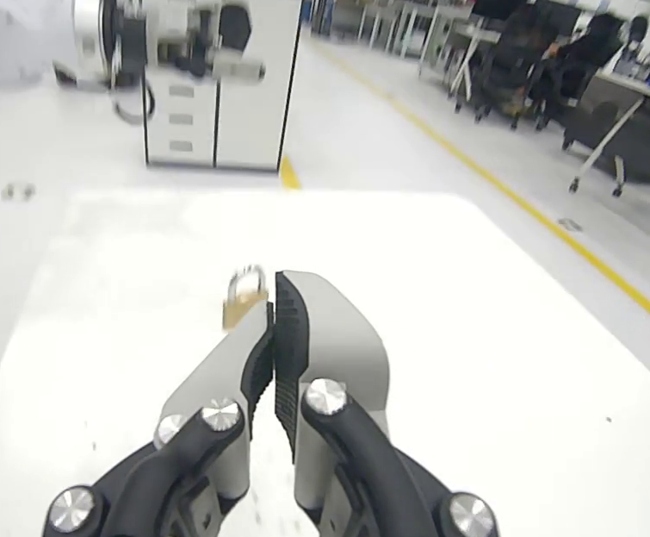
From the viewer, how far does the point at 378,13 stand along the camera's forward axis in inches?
223.86

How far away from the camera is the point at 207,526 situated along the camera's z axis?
78 mm

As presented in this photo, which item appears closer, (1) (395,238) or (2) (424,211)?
(1) (395,238)

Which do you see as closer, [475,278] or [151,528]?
[151,528]

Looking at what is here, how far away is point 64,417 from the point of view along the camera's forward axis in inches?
10.54

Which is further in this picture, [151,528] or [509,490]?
[509,490]

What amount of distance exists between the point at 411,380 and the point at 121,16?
1.375ft

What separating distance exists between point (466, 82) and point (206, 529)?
17.345 ft

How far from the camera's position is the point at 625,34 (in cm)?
407.6

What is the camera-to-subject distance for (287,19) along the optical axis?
5.748 feet

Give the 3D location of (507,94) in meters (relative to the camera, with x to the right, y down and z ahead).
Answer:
(1.826, -1.735, 4.545)

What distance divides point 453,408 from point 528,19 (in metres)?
4.826

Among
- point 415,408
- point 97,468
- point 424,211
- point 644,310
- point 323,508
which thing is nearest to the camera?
point 323,508

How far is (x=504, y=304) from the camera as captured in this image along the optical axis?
48.2 cm

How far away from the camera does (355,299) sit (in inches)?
17.62

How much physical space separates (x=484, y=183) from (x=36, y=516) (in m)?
3.254

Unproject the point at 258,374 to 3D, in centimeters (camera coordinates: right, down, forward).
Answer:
(-1.6, 2.8, 10.8)

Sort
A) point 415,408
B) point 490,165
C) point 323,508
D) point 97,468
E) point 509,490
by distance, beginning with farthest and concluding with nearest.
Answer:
point 490,165
point 415,408
point 509,490
point 97,468
point 323,508

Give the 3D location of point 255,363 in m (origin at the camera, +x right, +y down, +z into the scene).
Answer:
(-0.017, 0.024, 0.104)

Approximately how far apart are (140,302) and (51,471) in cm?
18.2

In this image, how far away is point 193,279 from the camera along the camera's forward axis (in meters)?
0.429

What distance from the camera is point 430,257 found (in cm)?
54.1

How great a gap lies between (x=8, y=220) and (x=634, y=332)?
2.805 meters
